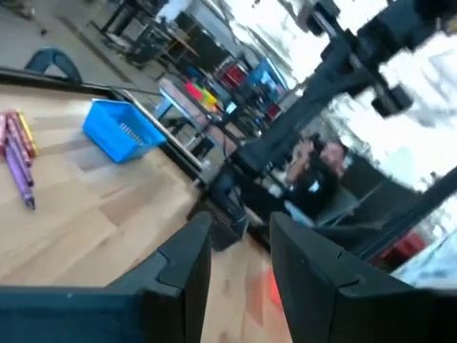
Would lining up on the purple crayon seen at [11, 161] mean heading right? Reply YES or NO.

NO

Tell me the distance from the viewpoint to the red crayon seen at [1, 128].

Roughly 0.374 meters

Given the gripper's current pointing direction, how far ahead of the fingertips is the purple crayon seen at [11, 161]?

Roughly 0.235 meters

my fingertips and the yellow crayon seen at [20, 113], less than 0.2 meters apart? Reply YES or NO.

NO

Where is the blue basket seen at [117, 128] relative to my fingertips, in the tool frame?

Left by 0.176 meters, down by 0.047 meters, forward by 0.409 meters

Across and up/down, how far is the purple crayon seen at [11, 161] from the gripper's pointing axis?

Left by 0.244 meters, down by 0.050 meters

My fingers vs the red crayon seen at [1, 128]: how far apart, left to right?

Left by 0.275 meters

